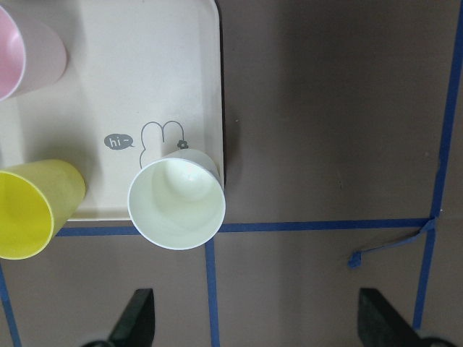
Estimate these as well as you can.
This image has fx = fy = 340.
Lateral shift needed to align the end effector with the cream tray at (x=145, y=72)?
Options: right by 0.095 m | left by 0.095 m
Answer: left by 0.095 m
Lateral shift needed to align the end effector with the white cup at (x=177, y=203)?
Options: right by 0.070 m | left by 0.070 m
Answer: left by 0.070 m
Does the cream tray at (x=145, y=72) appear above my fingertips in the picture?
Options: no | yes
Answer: yes
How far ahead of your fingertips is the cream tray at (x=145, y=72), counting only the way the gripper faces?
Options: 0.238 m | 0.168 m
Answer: 0.168 m
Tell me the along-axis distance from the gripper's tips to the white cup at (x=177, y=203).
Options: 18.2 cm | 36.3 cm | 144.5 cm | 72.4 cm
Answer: 18.2 cm
